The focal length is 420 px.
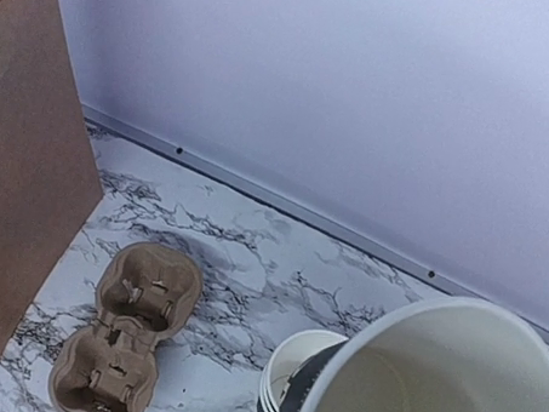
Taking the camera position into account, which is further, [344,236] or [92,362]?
[344,236]

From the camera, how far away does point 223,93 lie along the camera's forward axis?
0.51 m

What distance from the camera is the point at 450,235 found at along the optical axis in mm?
511

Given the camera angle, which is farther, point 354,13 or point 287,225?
point 287,225

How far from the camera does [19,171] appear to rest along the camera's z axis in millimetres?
353

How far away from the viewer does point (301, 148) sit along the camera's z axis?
0.52m

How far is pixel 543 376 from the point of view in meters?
0.10

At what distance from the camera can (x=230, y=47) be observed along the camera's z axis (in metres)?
0.46

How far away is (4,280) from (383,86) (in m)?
0.45

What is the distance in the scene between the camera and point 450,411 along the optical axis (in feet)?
0.45

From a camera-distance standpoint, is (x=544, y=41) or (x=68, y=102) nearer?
(x=544, y=41)

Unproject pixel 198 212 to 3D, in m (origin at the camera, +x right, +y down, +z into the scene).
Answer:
(-0.100, 0.008, 0.545)

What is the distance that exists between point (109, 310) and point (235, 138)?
0.28m

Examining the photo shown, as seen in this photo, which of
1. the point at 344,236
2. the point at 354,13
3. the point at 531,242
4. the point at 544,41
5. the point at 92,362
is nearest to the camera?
the point at 544,41

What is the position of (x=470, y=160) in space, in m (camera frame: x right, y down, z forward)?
(0.214, -0.052, 0.422)

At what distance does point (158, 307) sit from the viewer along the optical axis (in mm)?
455

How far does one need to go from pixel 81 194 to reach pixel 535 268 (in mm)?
587

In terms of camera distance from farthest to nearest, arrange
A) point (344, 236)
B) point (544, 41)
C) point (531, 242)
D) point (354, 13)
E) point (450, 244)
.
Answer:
point (344, 236)
point (450, 244)
point (531, 242)
point (354, 13)
point (544, 41)

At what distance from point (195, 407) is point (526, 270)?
17.75 inches

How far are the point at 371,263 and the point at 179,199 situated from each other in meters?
0.27

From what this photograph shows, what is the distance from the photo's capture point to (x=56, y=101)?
366 mm

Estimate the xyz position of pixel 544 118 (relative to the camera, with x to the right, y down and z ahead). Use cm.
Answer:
(26.4, -9.1, 34.7)

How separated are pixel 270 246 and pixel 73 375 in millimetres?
286
